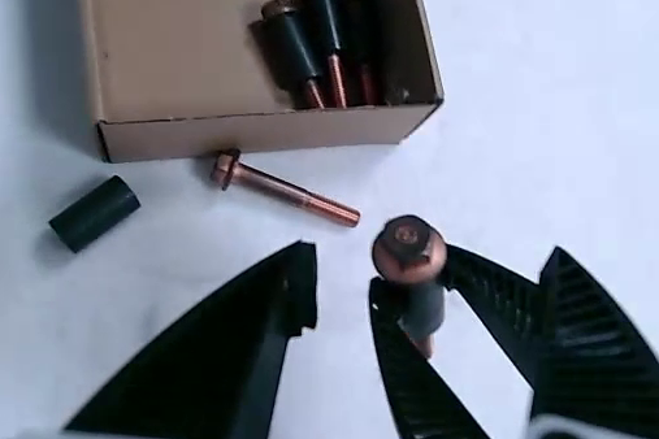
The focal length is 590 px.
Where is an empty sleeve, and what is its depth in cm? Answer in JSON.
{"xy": [95, 213], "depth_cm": 25.6}
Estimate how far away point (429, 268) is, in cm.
16.6
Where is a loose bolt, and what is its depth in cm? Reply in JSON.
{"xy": [289, 190], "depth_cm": 29.3}
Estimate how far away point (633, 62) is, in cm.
39.9
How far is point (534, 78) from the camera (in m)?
0.371
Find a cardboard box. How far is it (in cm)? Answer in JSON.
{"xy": [178, 8], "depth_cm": 31.4}
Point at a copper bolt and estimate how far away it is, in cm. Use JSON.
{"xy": [407, 251], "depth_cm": 16.6}
